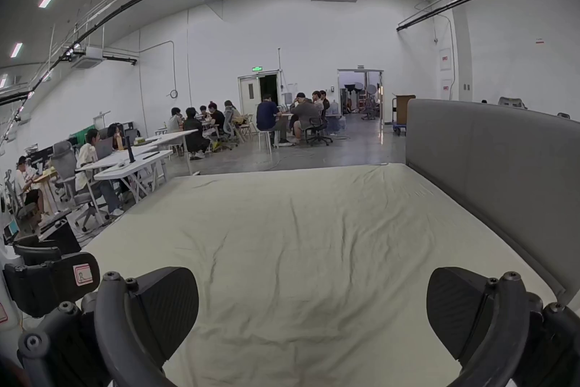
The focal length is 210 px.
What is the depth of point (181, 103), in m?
6.577
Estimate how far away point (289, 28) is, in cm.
603.2
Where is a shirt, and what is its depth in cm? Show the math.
Position in the image: (267, 110)
Edges: (266, 129), (268, 100)
Span in pixels = √((268 − 266)² + (129 − 100)²) = 29 px
True span ≈ 60.6 cm
Depth = focal length × true span ÷ span in pixels = 210 × 60.6 ÷ 29 = 438.8 cm
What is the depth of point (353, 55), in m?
6.489
